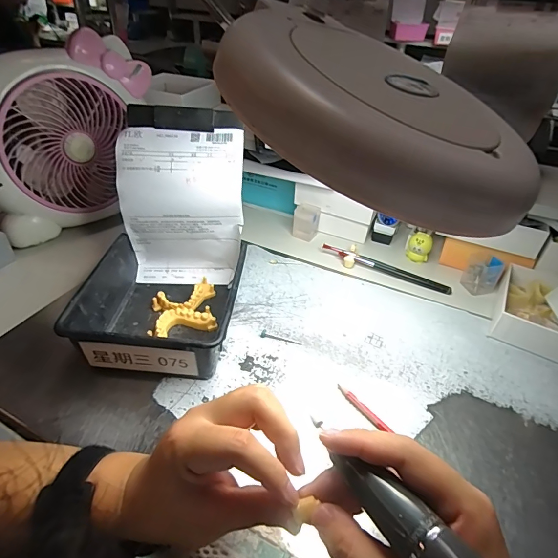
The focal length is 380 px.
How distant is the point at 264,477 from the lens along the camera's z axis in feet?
0.693

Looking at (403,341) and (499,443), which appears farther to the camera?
(403,341)

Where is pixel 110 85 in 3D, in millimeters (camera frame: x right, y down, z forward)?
(-245, -282, 548)

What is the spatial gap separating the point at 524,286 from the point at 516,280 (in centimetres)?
1.3

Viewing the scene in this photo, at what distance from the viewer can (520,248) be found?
1.676ft

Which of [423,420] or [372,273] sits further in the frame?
[372,273]

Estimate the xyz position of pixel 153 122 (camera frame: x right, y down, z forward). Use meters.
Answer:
(-0.149, -0.185, 0.443)

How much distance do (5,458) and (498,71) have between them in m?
0.690

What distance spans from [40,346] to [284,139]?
1.190 feet

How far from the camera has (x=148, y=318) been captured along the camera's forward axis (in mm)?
457

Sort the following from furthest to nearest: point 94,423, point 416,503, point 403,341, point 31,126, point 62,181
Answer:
point 62,181
point 31,126
point 403,341
point 94,423
point 416,503

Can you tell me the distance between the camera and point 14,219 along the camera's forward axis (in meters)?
0.526

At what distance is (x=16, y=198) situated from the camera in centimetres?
51.6

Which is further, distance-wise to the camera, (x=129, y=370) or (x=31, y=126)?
(x=31, y=126)

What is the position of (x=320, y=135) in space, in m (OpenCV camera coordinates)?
(0.020, -0.070, 0.182)

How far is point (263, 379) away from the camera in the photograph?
1.309 feet

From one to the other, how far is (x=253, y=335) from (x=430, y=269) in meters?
0.306

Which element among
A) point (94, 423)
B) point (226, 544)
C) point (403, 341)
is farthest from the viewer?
point (403, 341)

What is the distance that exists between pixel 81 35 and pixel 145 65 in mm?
94

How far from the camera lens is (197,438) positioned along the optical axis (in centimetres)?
22.1

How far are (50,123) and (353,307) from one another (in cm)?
49.8

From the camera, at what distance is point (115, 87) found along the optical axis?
21.85 inches

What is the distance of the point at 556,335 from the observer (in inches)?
17.03
